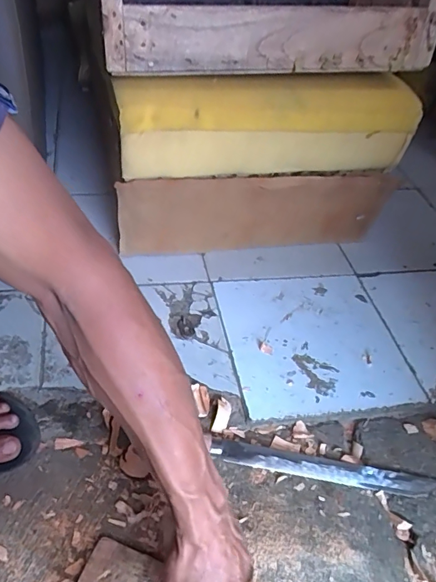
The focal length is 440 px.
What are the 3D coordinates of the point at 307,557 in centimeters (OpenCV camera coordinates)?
(10.7, 32.2, 52.0)

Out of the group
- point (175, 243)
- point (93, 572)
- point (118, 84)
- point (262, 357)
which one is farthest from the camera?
point (175, 243)

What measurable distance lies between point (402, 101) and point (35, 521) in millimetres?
826

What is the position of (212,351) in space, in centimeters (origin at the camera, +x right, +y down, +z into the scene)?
(-1.1, 10.0, 71.4)

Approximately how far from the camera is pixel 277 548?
0.522 m

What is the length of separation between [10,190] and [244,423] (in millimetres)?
493

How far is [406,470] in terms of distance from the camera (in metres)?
0.625

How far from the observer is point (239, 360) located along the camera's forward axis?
0.707 meters

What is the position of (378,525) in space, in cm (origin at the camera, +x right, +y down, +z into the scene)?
(20.4, 30.1, 56.2)

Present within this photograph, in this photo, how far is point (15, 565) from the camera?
0.465 metres

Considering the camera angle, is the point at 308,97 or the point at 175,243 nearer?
the point at 308,97

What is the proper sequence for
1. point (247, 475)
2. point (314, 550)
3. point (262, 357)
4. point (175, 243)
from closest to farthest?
point (314, 550)
point (247, 475)
point (262, 357)
point (175, 243)

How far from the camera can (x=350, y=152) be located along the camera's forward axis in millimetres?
791

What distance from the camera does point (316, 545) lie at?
0.532 m

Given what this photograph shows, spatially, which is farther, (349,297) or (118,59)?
(349,297)

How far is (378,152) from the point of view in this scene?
2.646 ft

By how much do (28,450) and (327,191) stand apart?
0.657 m

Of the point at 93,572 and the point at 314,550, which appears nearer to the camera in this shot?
the point at 93,572

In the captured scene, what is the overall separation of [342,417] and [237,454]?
0.181m

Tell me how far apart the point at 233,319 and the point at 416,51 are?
0.514 m

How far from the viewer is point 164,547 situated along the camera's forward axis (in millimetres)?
502

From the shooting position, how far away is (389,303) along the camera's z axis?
85.0 cm

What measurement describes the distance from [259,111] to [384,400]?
0.487 metres
